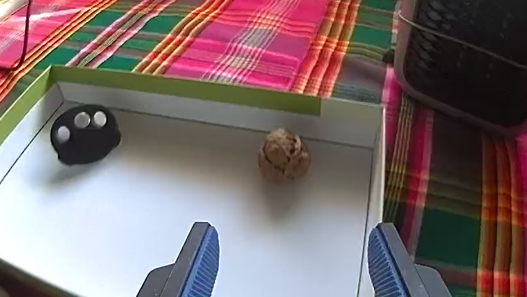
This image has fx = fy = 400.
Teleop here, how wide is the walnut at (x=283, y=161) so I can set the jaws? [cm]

2.8 centimetres

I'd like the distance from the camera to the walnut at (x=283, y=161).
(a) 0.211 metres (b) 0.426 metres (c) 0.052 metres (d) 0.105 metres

a

